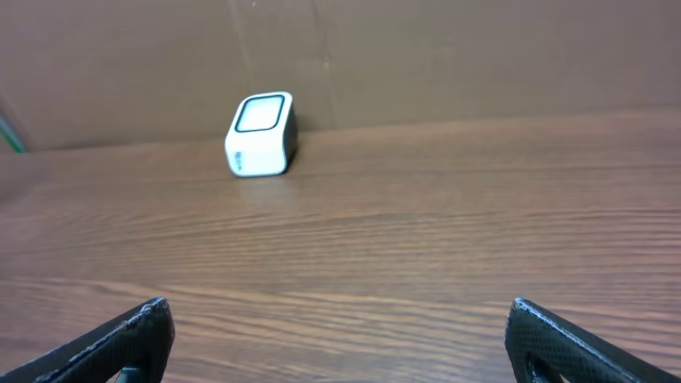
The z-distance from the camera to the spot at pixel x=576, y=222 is 34 cm.
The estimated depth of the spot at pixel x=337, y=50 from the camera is 57 cm.
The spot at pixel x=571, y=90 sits 52 cm from the camera.
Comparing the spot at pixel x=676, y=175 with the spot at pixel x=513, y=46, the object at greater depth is the spot at pixel x=513, y=46.
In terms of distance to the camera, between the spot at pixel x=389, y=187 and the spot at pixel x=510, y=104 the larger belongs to the spot at pixel x=510, y=104.
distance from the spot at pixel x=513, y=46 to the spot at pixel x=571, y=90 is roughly 12 cm
